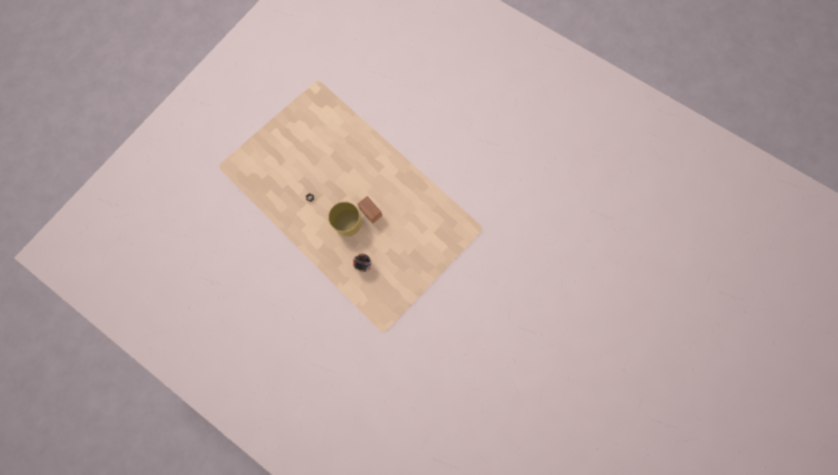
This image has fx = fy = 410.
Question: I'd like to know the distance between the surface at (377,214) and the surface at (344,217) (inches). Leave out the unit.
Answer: 3

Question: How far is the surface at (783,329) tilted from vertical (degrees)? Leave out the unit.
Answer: 90

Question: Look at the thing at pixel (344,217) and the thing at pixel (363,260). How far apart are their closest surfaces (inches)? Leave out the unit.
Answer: 2

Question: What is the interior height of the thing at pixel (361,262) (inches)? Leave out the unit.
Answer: 1

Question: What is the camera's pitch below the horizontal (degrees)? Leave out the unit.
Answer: 76

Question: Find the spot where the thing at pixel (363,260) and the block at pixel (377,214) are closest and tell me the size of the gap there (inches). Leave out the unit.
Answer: 3

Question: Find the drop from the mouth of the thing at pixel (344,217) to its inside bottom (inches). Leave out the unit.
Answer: 2

